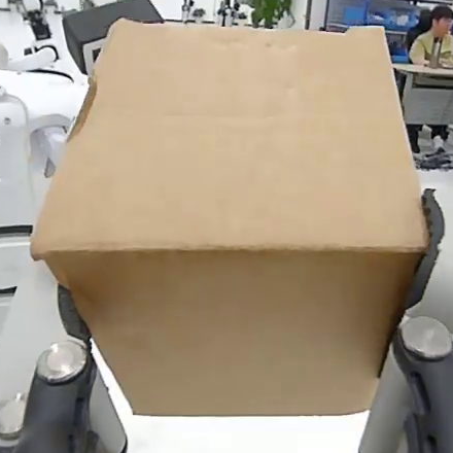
- required jaw opening for the carton: 8 centimetres
- the carton long side: 11 centimetres
